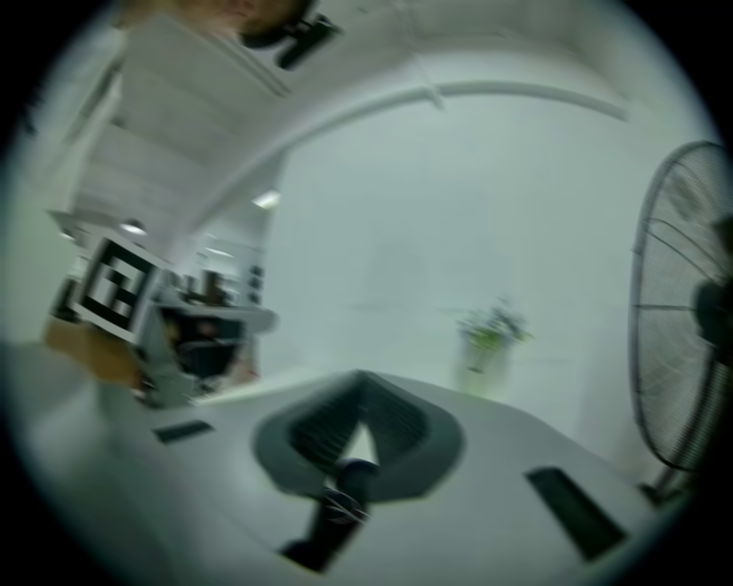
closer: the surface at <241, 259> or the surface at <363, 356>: surface at <363, 356>
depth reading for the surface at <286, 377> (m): 0.565
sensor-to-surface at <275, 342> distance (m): 0.826
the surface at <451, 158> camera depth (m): 0.532
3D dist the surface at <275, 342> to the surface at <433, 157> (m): 1.125
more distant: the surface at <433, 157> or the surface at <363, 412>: surface at <433, 157>
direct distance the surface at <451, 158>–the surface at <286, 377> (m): 1.034
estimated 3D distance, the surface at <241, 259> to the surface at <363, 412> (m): 5.084
